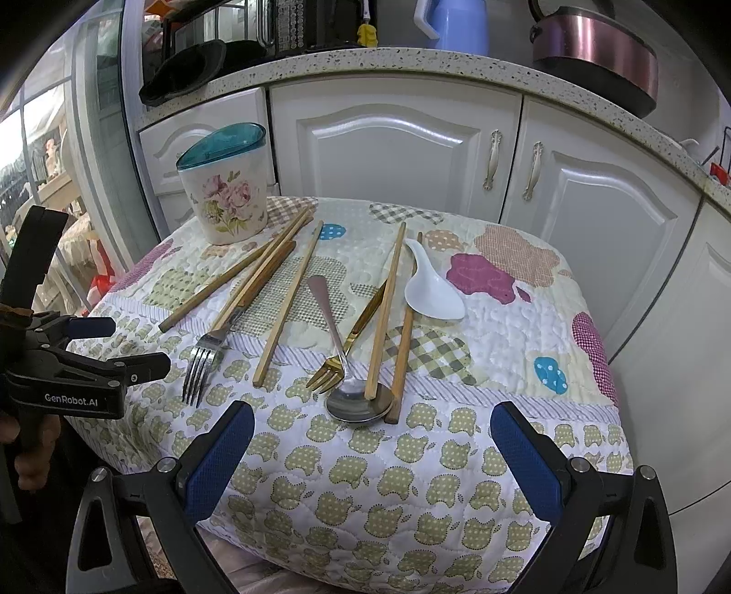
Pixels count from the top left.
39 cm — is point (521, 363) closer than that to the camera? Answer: Yep.
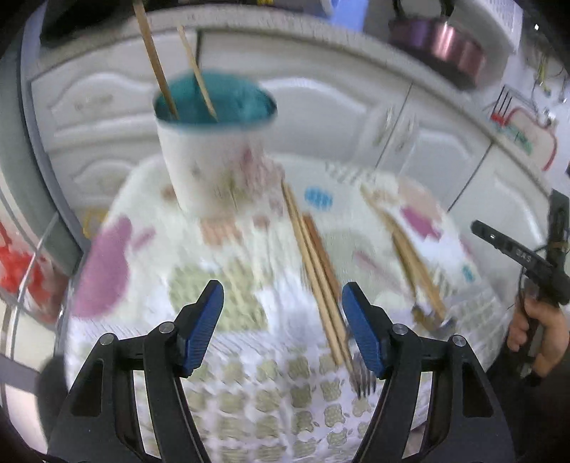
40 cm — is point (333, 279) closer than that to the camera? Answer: Yep.
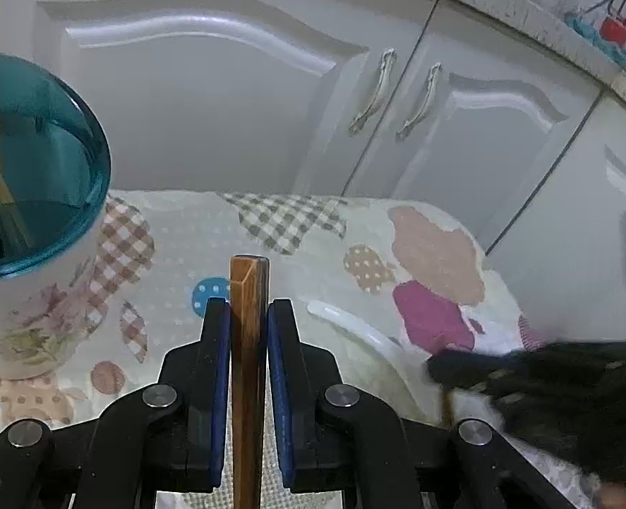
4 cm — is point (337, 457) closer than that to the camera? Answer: Nope.
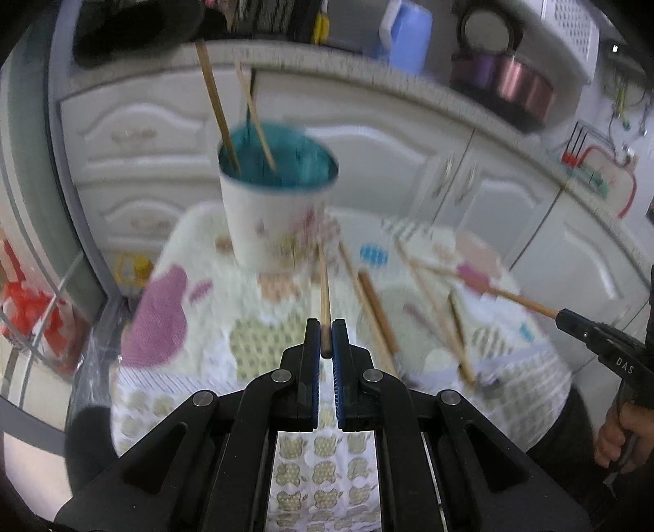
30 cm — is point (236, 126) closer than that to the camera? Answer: Nope.
